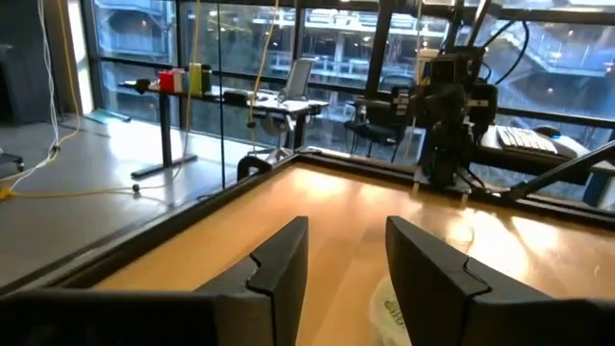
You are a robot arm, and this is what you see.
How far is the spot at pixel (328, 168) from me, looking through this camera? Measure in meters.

0.8 m.

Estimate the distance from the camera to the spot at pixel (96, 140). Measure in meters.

3.8 m.

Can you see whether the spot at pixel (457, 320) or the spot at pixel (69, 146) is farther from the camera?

The spot at pixel (69, 146).

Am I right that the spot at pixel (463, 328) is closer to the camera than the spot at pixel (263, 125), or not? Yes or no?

Yes.

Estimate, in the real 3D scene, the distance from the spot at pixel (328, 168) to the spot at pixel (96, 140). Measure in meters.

4.0 m.

